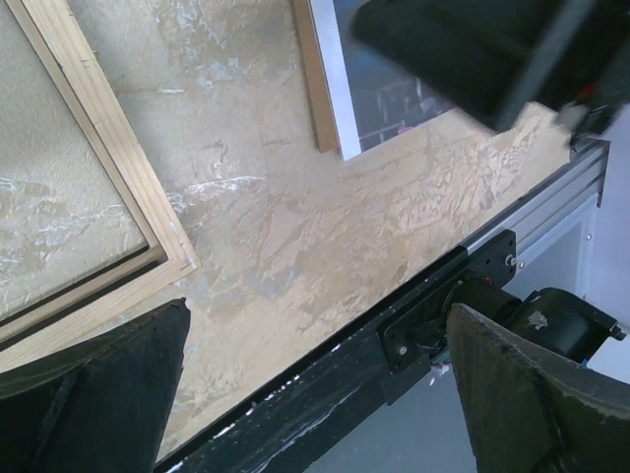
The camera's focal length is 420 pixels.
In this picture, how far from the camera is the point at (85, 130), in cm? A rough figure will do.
The point at (85, 130) sits about 21 cm away.
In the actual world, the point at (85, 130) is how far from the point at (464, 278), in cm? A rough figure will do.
They're about 35 cm apart.
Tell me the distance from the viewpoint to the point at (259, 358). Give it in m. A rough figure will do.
0.33 m, roughly.
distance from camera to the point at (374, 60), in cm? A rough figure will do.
The point at (374, 60) sits about 29 cm away.
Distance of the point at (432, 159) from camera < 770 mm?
Yep.
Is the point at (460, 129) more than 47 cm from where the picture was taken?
Nope.
